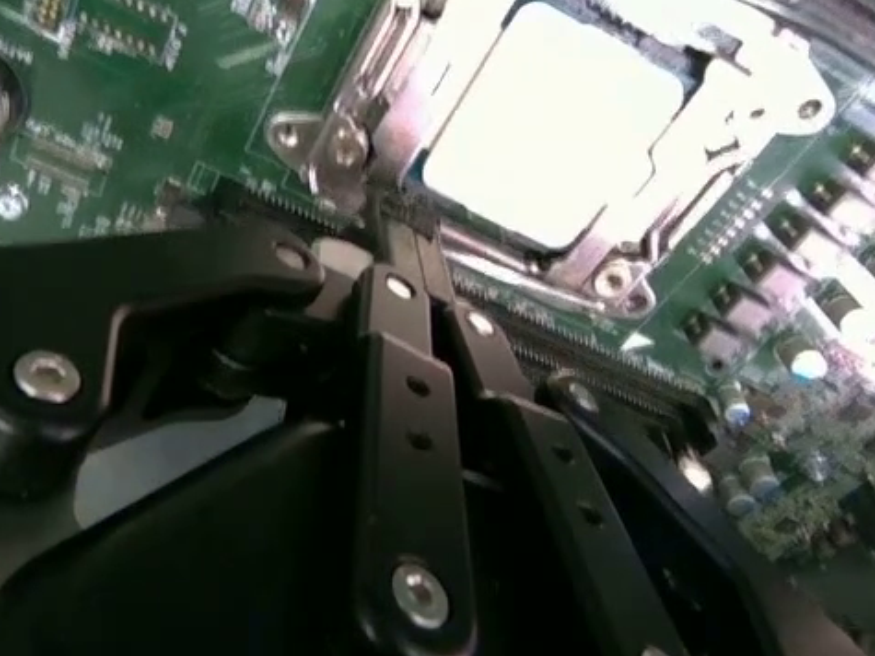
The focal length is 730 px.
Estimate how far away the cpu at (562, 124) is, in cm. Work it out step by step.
Actual size ≈ 4.4 cm
Edge pixels: (500, 225), (615, 40)
Size in the image = √((615 - 500)² + (225 - 40)²) = 218 px
Distance from the camera = focal length × actual size / size in the image = 730 × 4.4 / 218 = 14.7 cm
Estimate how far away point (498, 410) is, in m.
0.100
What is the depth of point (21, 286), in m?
0.081
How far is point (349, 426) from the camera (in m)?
0.088
